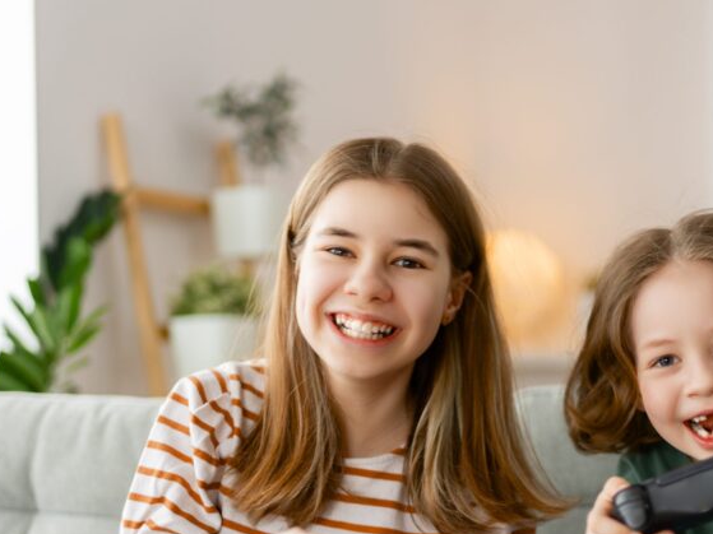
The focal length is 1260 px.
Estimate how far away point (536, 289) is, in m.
3.980
